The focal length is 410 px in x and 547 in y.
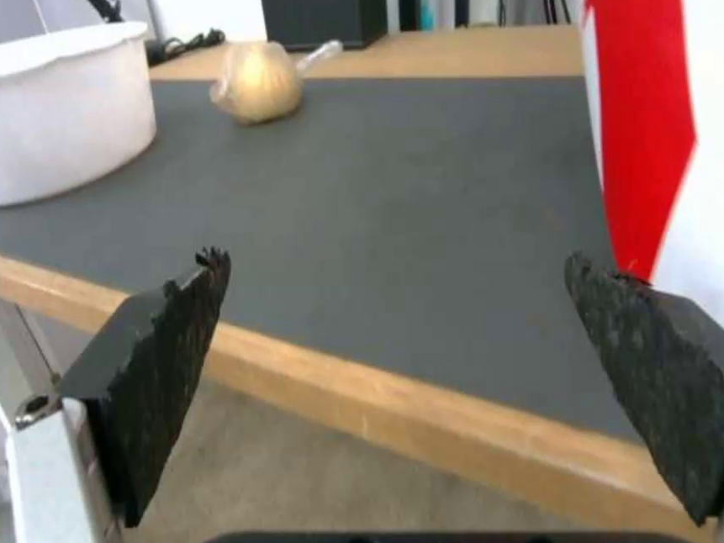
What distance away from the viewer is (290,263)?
0.289m

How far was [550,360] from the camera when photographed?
0.201 metres

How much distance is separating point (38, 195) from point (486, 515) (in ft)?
3.057

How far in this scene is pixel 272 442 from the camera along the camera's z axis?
45.03 inches

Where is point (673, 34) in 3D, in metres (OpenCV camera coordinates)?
(0.104, -0.059, 0.134)

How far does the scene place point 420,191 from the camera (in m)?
0.335

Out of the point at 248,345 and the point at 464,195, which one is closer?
the point at 248,345

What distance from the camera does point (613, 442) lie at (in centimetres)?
17.0

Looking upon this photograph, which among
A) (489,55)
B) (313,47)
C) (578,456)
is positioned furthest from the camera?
(313,47)

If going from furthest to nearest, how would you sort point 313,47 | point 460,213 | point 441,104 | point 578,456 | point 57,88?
point 313,47
point 441,104
point 57,88
point 460,213
point 578,456

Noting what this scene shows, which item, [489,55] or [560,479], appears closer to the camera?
[560,479]

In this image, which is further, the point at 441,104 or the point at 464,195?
the point at 441,104

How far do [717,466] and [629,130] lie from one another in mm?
122

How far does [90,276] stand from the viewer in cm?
31.2

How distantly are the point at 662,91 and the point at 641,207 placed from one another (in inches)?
1.42

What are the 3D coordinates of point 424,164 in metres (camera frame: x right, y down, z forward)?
(0.056, -0.073, 0.369)

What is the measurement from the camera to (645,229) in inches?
6.43

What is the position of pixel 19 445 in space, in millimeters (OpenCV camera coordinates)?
(-54, 20, 65)

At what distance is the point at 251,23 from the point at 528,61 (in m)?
0.655

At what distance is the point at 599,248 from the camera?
9.89 inches

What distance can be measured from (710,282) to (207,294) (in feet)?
0.540

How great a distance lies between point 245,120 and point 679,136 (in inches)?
17.05

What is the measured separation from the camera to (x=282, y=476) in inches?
42.06
